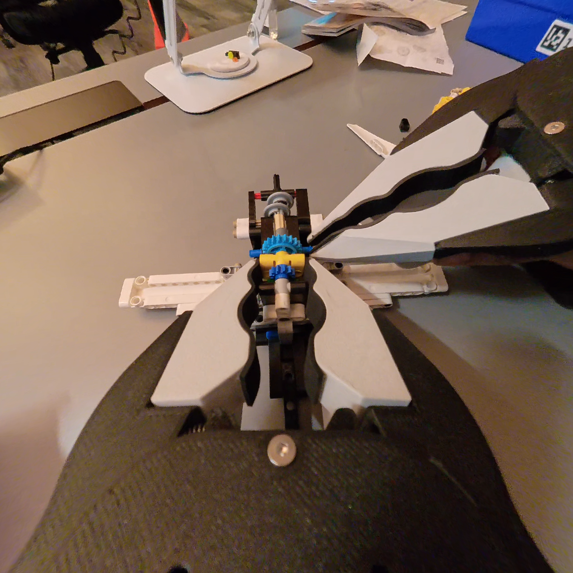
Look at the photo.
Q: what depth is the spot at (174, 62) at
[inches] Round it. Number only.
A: 14
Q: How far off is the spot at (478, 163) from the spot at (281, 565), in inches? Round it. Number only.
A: 6
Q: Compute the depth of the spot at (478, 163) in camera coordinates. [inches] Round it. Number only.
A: 5
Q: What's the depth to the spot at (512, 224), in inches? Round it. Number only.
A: 4
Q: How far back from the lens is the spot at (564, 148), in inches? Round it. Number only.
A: 4
